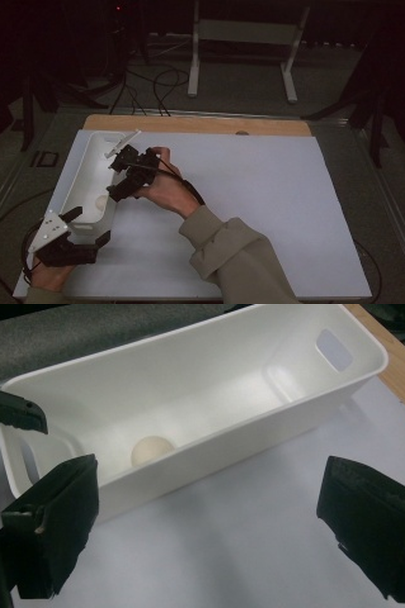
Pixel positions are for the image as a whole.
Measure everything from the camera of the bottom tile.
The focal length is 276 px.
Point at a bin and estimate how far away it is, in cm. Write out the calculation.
Position in the image: (266, 418)
Edge pixels: (6, 465), (385, 350)
Apparent size = sqrt((385 - 6)**2 + (465 - 350)**2) = 396 px
True size ~ 27.5 cm
Depth = focal length * true size / apparent size = 276 * 27.5 / 396 = 19.2 cm
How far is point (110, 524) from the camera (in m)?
0.241
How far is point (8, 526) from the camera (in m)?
0.061
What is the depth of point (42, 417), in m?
0.163
